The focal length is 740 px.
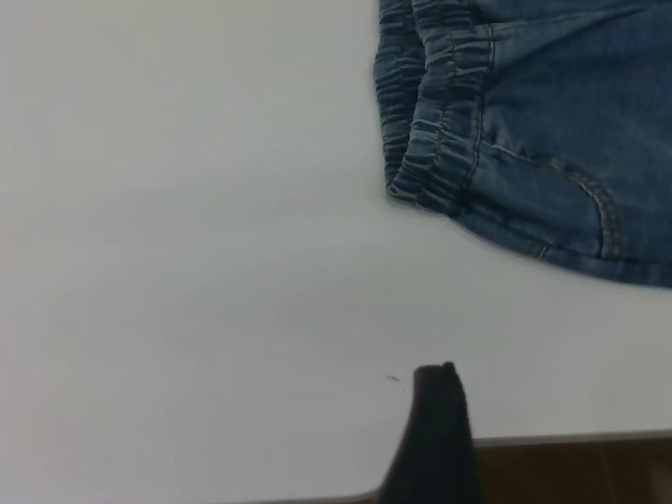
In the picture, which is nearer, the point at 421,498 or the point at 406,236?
the point at 421,498

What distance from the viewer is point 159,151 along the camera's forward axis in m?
0.488

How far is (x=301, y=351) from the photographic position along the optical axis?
16.17 inches

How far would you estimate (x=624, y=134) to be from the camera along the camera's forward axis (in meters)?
0.443

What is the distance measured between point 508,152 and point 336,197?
0.354 ft

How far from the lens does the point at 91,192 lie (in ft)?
1.563

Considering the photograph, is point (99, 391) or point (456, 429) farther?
point (99, 391)

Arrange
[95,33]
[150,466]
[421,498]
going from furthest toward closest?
1. [95,33]
2. [150,466]
3. [421,498]

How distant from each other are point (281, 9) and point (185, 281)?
0.721 feet

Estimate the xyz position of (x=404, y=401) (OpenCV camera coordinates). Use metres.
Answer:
(0.036, 0.079, 0.392)

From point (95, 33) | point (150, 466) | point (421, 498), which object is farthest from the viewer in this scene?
point (95, 33)

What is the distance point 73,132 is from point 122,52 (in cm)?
7.0

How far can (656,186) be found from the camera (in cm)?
42.8

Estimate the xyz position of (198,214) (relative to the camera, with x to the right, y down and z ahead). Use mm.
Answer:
(-84, -23, 462)

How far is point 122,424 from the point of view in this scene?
0.396m

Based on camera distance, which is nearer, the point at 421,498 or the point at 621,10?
the point at 421,498

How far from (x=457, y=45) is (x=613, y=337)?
20.3 cm

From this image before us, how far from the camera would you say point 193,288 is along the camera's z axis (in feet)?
1.431

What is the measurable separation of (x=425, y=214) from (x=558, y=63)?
0.416ft

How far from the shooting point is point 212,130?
492mm

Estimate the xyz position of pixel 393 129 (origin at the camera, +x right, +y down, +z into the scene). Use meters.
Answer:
(0.036, -0.077, 0.462)

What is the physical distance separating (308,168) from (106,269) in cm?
13.6

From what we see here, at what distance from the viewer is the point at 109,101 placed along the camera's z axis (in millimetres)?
509
